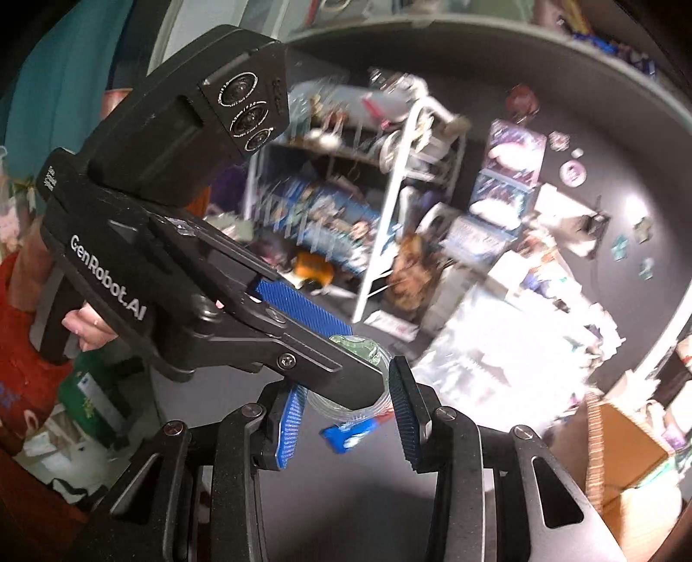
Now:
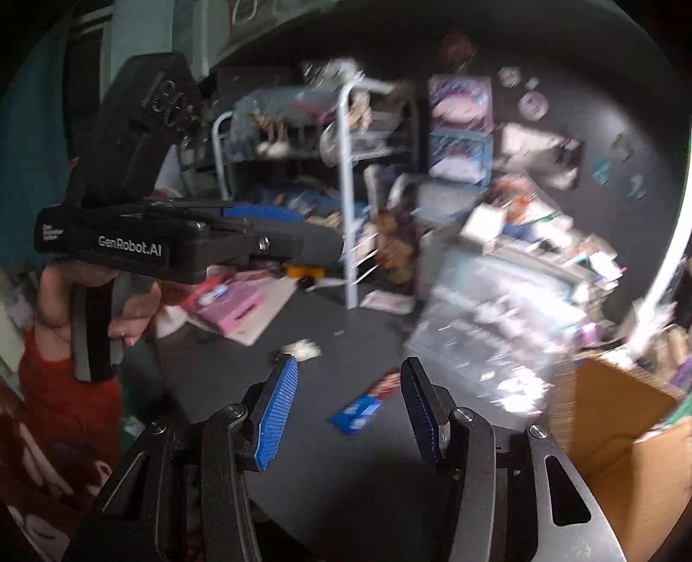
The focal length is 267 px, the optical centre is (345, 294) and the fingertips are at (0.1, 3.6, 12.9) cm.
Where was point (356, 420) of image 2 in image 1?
[350, 439]
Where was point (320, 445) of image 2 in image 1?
[312, 460]
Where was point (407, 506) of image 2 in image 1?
[393, 534]
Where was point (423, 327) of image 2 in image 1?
[428, 357]
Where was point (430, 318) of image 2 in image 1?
[438, 349]
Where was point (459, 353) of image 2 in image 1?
[459, 389]
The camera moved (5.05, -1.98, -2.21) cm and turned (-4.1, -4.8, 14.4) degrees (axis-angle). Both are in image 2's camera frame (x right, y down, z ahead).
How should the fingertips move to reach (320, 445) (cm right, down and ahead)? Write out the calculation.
Match in image 1: (312, 460)
Lens distortion: too large to triangulate
Depth by eye ≈ 26.8 cm
Right of the camera ≈ -2.8 cm
Down from the camera ≈ 17.2 cm
From the fingertips = (right, down, depth) − fingertips = (-2.8, 17.2, 26.8) − (0.1, 3.6, 12.9) = (-2.9, 13.6, 13.9) cm
If I closed now, would that point be between the fingertips? no
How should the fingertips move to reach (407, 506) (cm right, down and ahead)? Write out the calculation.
Match in image 1: (393, 534)
Lens distortion: too large to triangulate
Depth by eye ≈ 20.1 cm
Right of the camera ≈ 6.3 cm
Down from the camera ≈ 21.5 cm
From the fingertips = (right, down, depth) − fingertips = (6.3, 21.5, 20.1) − (0.1, 3.6, 12.9) = (6.2, 17.9, 7.2) cm
If I closed now, would that point be between the fingertips? no
